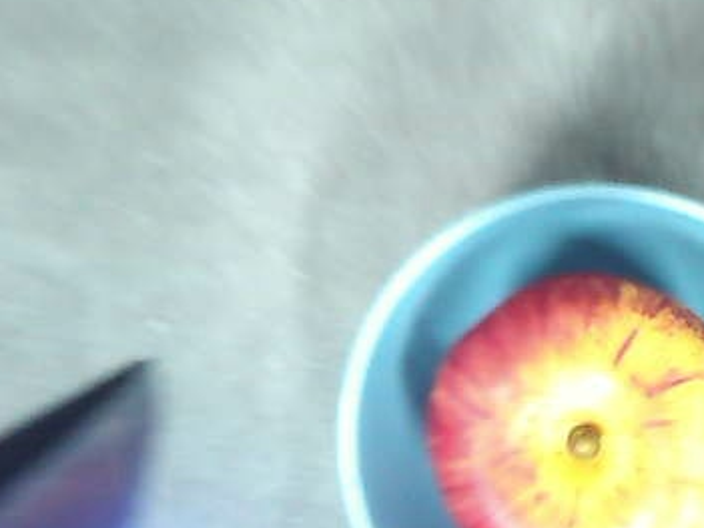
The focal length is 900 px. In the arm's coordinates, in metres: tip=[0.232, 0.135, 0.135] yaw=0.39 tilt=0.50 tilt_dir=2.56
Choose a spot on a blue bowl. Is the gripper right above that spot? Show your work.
Blue bowl: pixel (660, 239)
Going straight down, the gripper lands at: (530, 339)
Offset right in the picture ~ 0.025 m
Offset up in the picture ~ 0.022 m
Picture right, in the arm's axes = (cos(yaw), sin(yaw)) = (cos(0.39), sin(0.39)) = (0.925, 0.380)
Picture up, in the arm's axes = (-sin(yaw), cos(yaw)) = (-0.380, 0.925)
Move = offset right * picture right + offset up * picture up = 0.025 * (0.925, 0.380) + 0.022 * (-0.380, 0.925) = (0.015, 0.030) m
Goal = tip + move = (0.232, 0.135) + (0.015, 0.030) = (0.247, 0.165) m
Distance to move = sqrt(0.015**2 + 0.030**2) = 0.034 m
Lined up (within 0.02 m)? 0.034 >= 0.02, so no
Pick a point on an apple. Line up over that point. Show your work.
Apple: pixel (576, 430)
Going straight down, the gripper lands at: (530, 339)
Offset right in the picture ~ 0.011 m
Offset up in the picture ~ -0.018 m
Picture right, in the arm's axes = (cos(yaw), sin(yaw)) = (cos(0.39), sin(0.39)) = (0.925, 0.380)
Picture up, in the arm's axes = (-sin(yaw), cos(yaw)) = (-0.380, 0.925)
Move = offset right * picture right + offset up * picture up = 0.011 * (0.925, 0.380) + (-0.018) * (-0.380, 0.925) = (0.017, -0.012) m
Goal = tip + move = (0.232, 0.135) + (0.017, -0.012) = (0.249, 0.123) m
Distance to move = sqrt(0.017**2 + (-0.012)**2) = 0.021 m
Already lined up (within 0.02 m)? 0.021 >= 0.02, so no
